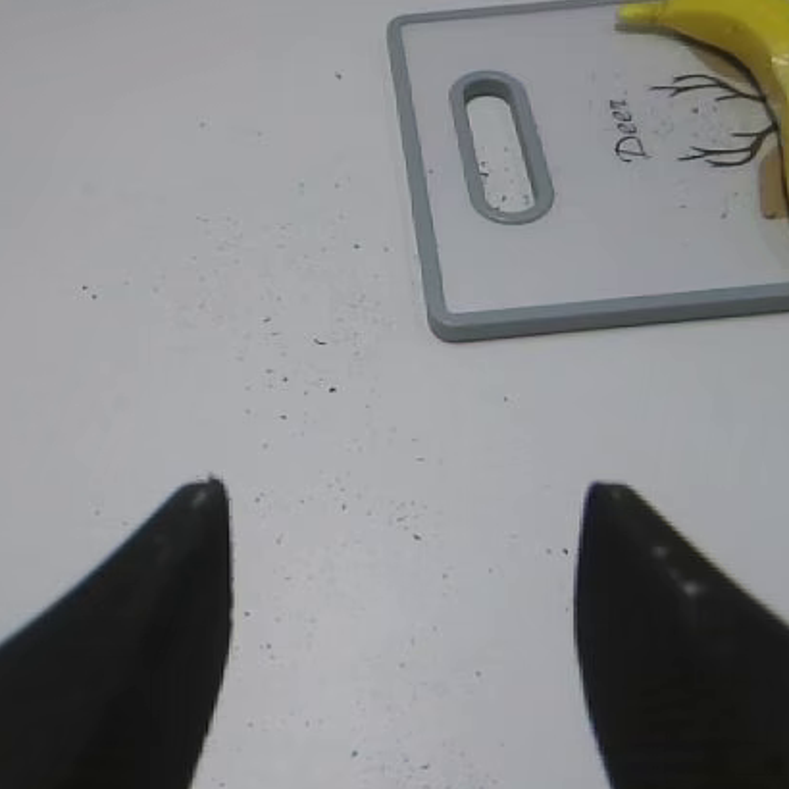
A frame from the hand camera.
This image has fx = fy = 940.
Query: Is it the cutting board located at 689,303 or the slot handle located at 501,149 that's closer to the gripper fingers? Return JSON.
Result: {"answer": "cutting board"}
